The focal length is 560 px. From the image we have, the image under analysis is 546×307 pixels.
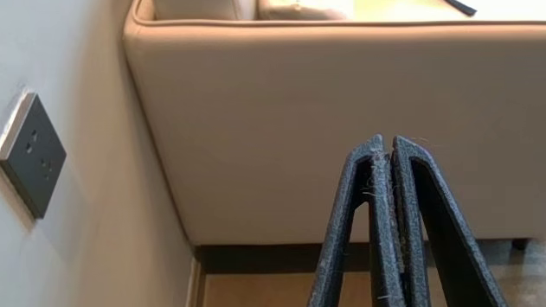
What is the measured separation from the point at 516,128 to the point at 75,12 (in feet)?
2.18

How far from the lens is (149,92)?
33.66 inches

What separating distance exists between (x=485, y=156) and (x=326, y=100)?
309 millimetres

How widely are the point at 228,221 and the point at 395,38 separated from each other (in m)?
0.50

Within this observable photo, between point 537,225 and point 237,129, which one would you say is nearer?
point 237,129

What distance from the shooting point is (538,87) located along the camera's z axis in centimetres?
82.4

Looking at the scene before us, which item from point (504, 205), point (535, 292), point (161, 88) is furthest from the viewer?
point (535, 292)

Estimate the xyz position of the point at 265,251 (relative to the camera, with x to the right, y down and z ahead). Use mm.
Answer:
(-15, 230, 1325)

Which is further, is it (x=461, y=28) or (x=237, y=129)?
(x=237, y=129)

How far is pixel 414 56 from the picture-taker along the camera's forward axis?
0.79 meters

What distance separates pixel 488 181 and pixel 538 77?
246 mm

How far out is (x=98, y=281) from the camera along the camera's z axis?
0.69 m

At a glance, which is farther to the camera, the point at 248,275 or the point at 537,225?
the point at 248,275

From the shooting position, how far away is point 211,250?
1337 mm

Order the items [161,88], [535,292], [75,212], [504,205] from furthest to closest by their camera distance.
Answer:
[535,292] → [504,205] → [161,88] → [75,212]

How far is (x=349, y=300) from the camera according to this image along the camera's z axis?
121.9cm

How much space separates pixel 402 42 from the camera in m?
0.78

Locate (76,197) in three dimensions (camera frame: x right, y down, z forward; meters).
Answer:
(-0.210, 0.049, 0.639)

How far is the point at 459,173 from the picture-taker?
0.98 m

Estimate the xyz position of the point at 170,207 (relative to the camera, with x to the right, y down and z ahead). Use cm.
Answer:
(-18.4, 10.1, 105.8)

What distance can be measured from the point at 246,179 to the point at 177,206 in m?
0.15

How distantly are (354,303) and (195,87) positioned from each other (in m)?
0.63

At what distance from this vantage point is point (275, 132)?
91.3cm
